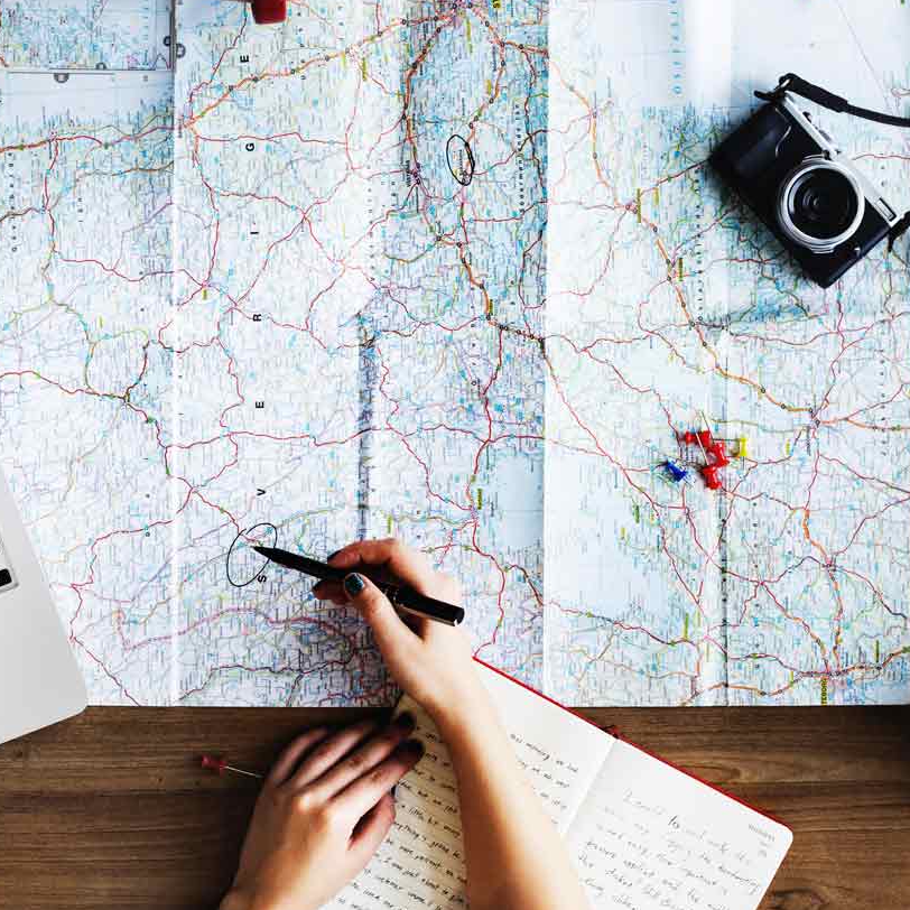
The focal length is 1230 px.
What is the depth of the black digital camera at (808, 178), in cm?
103.5
